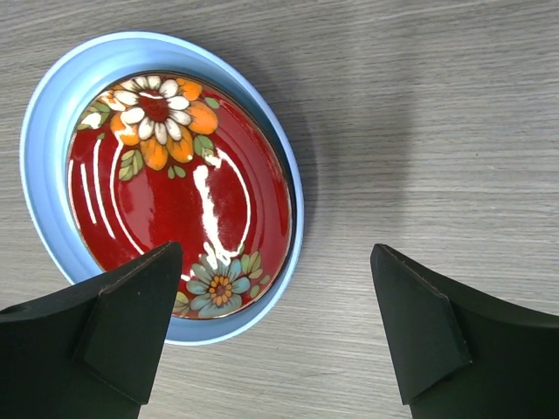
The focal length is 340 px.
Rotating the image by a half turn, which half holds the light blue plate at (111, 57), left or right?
Right.
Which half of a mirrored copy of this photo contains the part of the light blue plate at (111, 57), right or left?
Right.
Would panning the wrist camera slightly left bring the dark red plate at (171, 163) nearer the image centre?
Yes.
